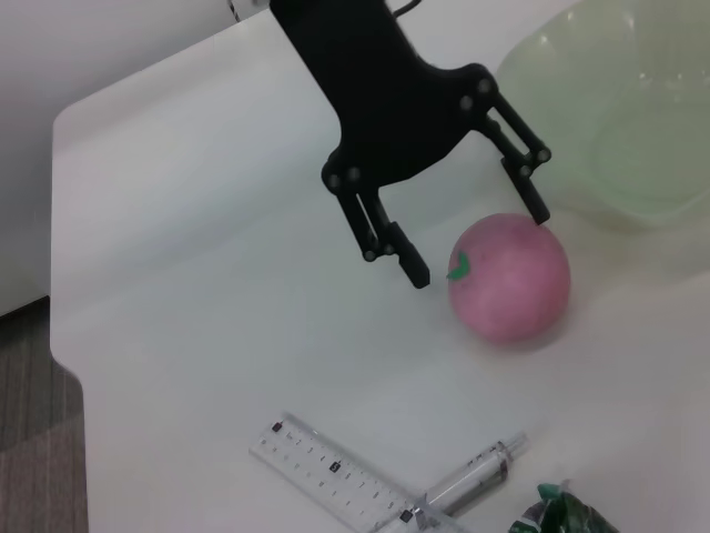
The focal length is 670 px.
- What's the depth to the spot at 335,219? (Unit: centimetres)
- 48.3 cm
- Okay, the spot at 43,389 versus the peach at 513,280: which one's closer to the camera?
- the peach at 513,280
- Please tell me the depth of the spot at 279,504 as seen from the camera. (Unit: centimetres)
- 34.3 cm
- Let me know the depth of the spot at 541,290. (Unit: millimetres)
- 330 mm
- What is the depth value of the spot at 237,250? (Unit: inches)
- 19.4 in
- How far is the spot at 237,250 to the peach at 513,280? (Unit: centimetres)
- 23.4 cm
